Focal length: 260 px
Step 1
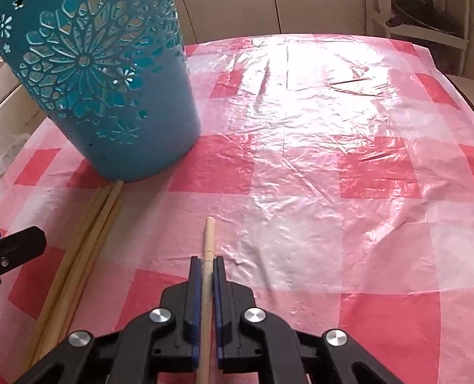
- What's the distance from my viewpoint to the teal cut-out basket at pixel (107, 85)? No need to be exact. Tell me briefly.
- That's 5 in.
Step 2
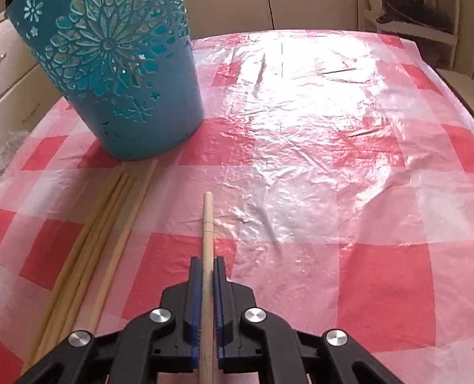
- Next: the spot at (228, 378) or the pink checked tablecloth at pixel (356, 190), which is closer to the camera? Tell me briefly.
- Pretty sure it's the spot at (228, 378).
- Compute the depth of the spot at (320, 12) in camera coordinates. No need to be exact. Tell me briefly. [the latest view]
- 33 in, roughly.
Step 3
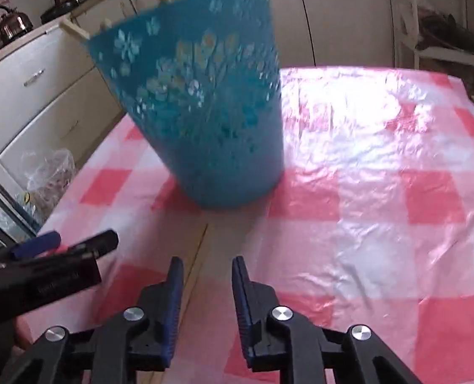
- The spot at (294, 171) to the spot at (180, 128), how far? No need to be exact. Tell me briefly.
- Around 4 in.
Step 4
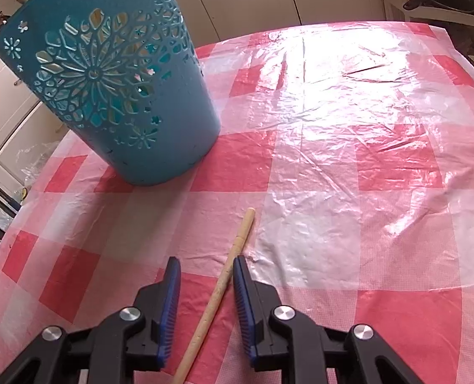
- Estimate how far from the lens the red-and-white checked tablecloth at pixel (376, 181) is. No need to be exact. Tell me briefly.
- 5 in, roughly.
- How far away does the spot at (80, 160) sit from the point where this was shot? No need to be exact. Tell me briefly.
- Estimated at 11 in.
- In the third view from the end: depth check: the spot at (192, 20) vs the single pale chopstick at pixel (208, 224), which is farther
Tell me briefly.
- The spot at (192, 20) lies farther out.
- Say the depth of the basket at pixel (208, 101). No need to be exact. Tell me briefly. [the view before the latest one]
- 5 in.
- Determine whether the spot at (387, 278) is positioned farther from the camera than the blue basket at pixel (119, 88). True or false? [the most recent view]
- false
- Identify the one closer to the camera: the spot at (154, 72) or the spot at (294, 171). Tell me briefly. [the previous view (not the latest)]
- The spot at (154, 72) is nearer.
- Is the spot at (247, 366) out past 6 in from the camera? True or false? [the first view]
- false
